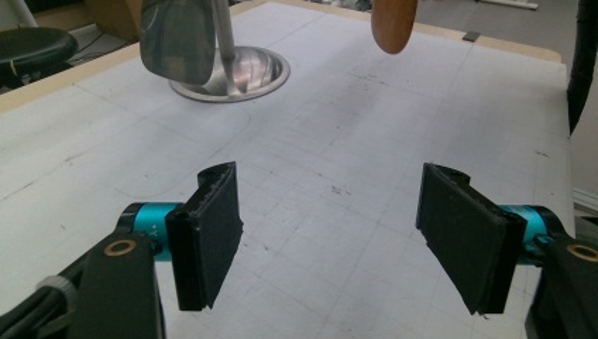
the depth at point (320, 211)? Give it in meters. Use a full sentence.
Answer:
From the lens, point (320, 211) is about 0.227m away.
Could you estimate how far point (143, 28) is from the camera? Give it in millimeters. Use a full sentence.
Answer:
Looking through the camera, point (143, 28) is about 289mm away.
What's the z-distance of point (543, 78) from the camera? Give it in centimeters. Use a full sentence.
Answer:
The distance from the camera to point (543, 78) is 39.0cm.
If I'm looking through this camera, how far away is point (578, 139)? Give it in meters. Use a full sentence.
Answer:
Point (578, 139) lies at roughly 1.334m from the camera.
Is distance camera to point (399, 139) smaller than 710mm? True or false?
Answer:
true
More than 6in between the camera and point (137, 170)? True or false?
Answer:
true
